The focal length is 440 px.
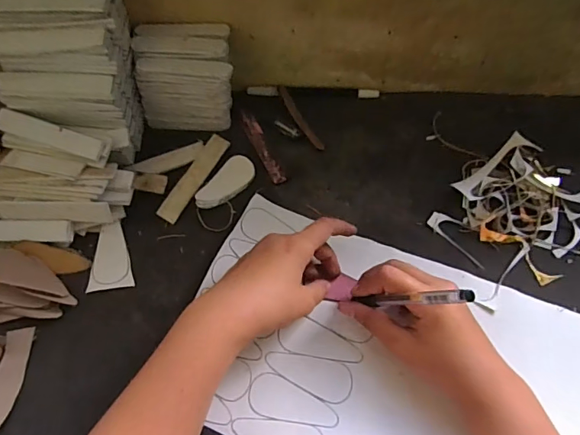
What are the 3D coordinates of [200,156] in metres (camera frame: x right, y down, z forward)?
(-0.094, -0.064, 0.452)

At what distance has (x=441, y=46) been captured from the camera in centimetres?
45.2

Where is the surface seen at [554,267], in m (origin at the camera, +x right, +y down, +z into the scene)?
(0.243, 0.046, 0.428)

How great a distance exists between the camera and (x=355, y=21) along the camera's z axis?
424mm

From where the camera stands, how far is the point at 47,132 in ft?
1.29

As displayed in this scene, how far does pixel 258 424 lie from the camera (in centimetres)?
34.7

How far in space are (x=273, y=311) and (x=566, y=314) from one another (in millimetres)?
267

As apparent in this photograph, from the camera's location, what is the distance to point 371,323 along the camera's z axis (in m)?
0.35

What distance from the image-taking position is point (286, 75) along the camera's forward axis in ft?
1.58

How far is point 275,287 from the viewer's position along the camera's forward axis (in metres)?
0.33

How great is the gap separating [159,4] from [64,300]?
284 millimetres

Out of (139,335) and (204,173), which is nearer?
(139,335)

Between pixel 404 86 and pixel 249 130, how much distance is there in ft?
0.58

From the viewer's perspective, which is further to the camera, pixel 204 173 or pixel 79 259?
pixel 204 173

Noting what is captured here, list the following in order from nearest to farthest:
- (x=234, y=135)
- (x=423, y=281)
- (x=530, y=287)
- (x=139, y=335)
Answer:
(x=423, y=281)
(x=139, y=335)
(x=530, y=287)
(x=234, y=135)

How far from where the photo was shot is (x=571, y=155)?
1.597 feet

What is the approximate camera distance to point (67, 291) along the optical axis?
1.258 feet

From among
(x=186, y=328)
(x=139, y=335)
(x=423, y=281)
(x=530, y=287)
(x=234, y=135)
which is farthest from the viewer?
(x=234, y=135)

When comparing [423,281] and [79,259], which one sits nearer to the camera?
[423,281]

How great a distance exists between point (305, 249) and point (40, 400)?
24.8 centimetres

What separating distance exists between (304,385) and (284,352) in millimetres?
31

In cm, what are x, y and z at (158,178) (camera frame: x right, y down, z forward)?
(-13.3, -4.0, 43.3)

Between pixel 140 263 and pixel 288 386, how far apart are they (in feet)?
0.57
